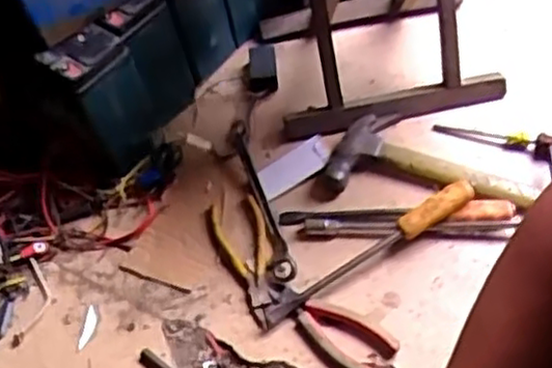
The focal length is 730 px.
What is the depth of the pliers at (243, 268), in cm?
78.7
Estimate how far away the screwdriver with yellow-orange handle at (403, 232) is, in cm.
76.7
